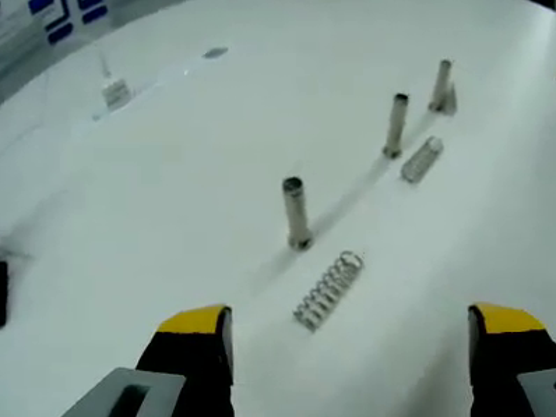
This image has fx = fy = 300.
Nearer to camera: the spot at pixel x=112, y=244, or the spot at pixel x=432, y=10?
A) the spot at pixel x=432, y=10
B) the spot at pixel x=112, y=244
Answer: B) the spot at pixel x=112, y=244
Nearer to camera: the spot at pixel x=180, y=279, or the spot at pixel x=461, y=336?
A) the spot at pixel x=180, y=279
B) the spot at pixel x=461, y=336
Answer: B) the spot at pixel x=461, y=336
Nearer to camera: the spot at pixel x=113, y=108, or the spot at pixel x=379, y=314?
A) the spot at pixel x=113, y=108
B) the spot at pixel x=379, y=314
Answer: B) the spot at pixel x=379, y=314
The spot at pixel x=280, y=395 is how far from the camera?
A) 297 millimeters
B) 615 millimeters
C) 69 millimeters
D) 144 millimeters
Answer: D) 144 millimeters
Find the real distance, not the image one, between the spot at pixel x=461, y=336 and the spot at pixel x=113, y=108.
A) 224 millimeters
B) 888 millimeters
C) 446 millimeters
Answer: C) 446 millimeters
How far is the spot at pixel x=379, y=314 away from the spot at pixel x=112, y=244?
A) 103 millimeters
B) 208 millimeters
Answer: B) 208 millimeters
